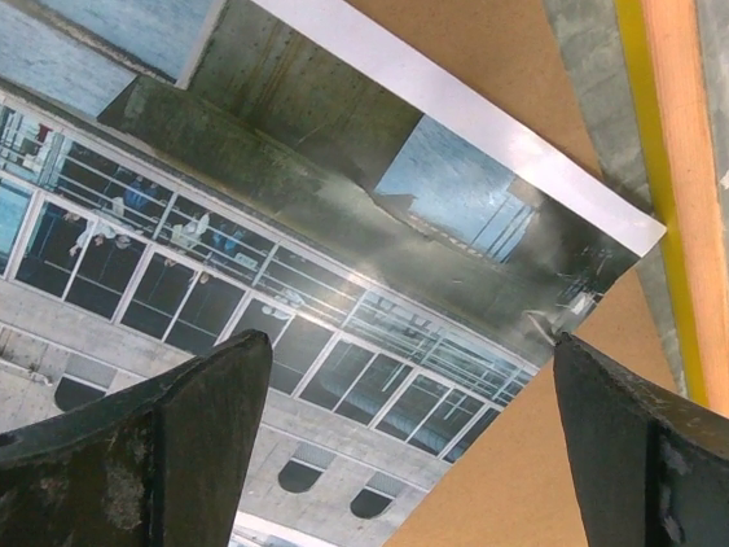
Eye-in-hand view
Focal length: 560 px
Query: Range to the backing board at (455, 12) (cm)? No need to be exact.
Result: That's 16 centimeters.
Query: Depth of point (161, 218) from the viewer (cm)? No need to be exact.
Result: Estimated at 20 centimeters.
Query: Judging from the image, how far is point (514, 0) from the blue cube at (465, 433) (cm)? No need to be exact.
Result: I can't tell, because I don't see any blue cube.
